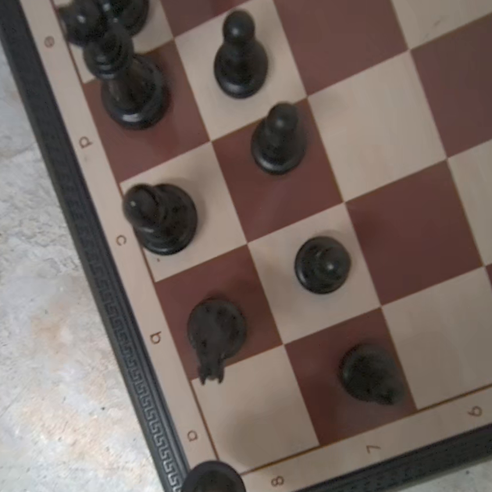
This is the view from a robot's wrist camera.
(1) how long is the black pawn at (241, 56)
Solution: close to 22mm
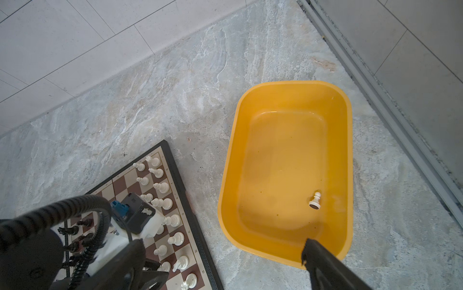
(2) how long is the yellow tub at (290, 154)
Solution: close to 249mm
